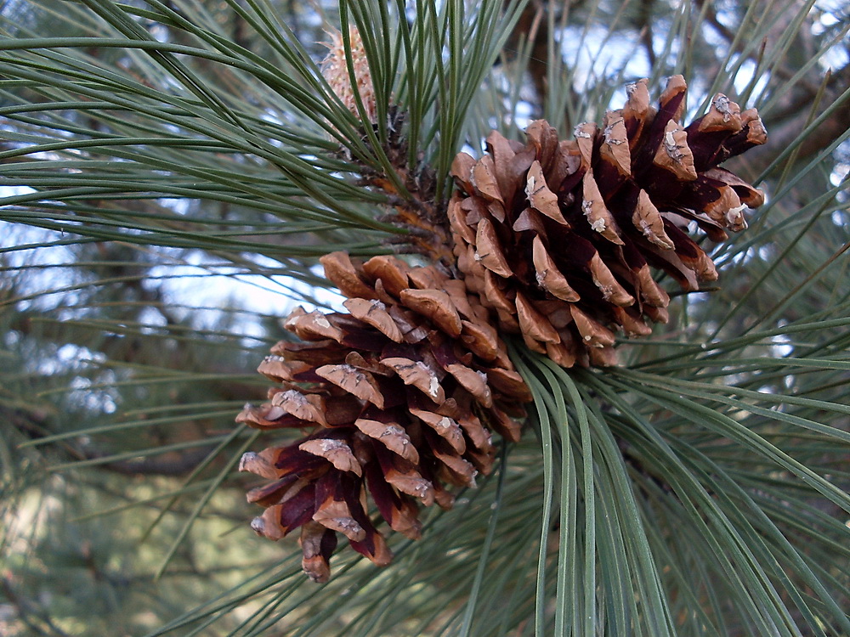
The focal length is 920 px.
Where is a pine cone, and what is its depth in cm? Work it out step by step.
Position in the image: (380, 408)
Endpoints: (303, 566), (459, 280)
Size in the image = sqrt((459 - 303)^2 + (566 - 280)^2) = 326 px
True size: about 8.0 cm
Distance from the camera = focal length * true size / size in the image = 920 * 8.0 / 326 = 22.6 cm
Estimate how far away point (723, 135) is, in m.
0.211
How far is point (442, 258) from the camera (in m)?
0.256
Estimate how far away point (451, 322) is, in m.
0.221
